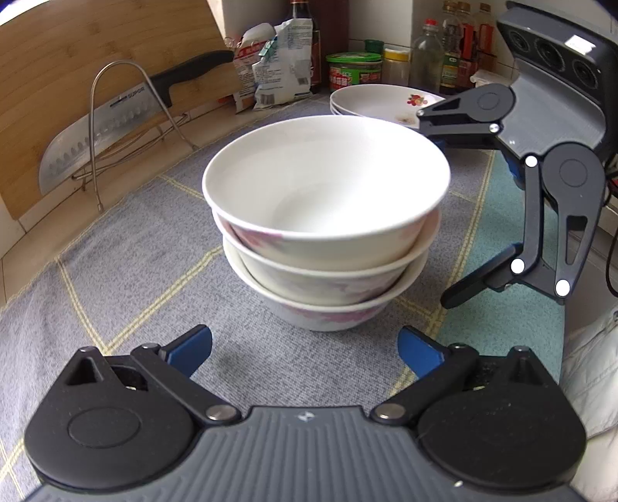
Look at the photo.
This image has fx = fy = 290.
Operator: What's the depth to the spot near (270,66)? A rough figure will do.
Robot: 0.39 m
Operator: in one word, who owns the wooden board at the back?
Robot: unknown
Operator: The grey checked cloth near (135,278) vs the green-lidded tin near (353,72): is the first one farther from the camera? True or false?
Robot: False
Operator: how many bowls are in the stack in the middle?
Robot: three bowls
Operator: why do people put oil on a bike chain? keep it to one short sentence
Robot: oil cuts down friction and helps stop the chain from rusting.
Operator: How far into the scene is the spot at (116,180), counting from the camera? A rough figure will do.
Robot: 0.30 m
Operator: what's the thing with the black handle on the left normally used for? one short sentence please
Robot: it's a kitchen knife, normally used for cutting and chopping food.
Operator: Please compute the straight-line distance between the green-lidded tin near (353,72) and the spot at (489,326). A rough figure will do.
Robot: 0.45 m
